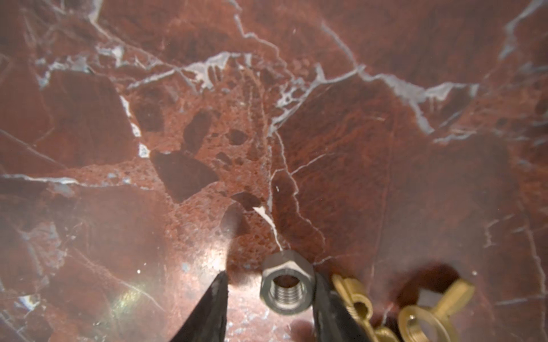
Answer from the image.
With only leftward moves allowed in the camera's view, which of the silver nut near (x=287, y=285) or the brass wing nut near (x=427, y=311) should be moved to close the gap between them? The brass wing nut
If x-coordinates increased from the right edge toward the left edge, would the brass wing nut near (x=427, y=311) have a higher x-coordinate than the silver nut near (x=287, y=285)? No
